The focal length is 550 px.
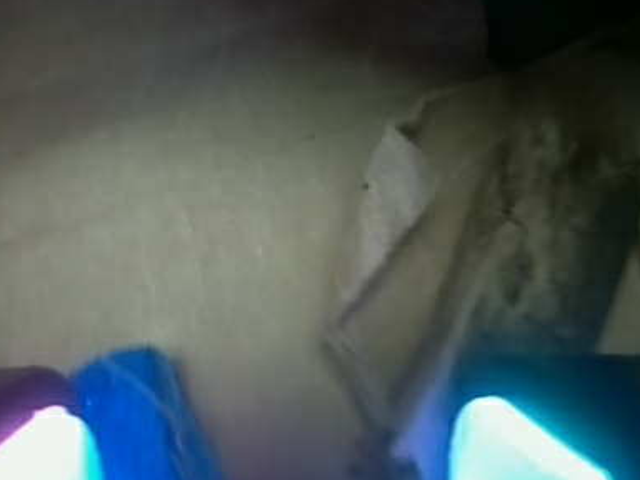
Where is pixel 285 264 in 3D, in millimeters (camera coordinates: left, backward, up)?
(5, -87, -4)

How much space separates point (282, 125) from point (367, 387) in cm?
4.4

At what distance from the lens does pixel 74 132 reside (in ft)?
0.270

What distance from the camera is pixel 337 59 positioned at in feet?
0.305

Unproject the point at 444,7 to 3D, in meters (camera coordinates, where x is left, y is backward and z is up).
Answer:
(-0.022, -0.095, 0.040)

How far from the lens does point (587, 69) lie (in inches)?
3.57

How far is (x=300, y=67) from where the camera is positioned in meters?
0.092

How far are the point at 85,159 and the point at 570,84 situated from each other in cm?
7.9

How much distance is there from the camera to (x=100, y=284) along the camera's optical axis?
8.2 centimetres

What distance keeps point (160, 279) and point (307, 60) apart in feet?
0.143

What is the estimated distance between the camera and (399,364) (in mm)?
86

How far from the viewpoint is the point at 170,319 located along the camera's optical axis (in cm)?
8.2

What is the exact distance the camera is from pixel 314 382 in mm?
84

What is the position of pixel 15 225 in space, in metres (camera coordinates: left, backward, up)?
(0.047, -0.080, 0.002)

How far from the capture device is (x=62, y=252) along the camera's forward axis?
8.1 cm

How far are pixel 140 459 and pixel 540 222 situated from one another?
7.0 centimetres

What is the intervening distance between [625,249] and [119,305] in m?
0.081

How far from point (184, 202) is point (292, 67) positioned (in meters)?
0.029
